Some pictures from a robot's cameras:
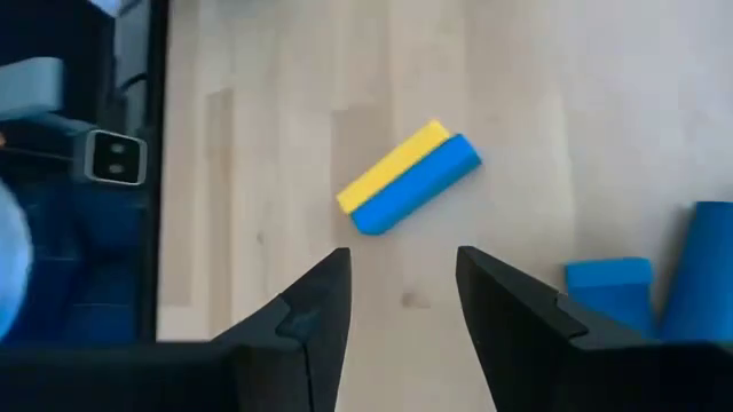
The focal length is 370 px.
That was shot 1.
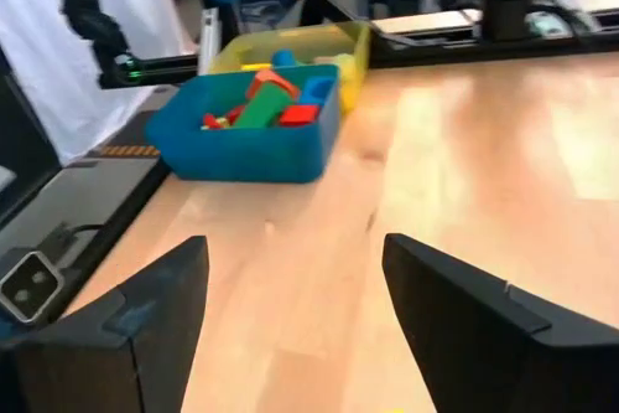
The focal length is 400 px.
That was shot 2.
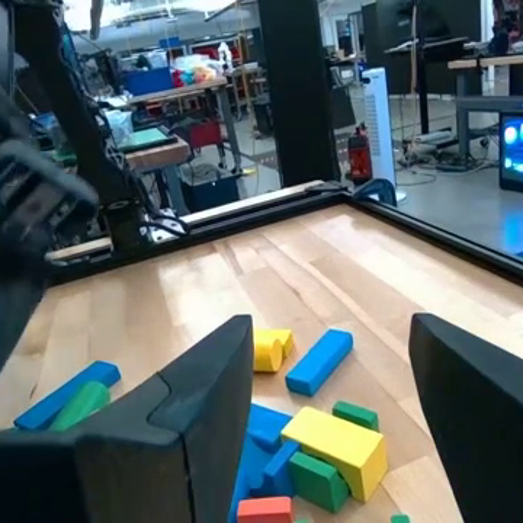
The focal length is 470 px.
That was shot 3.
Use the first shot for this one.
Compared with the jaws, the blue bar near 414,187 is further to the right in the image.
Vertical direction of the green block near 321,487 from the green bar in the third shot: down
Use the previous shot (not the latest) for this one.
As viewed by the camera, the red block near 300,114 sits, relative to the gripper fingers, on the right.
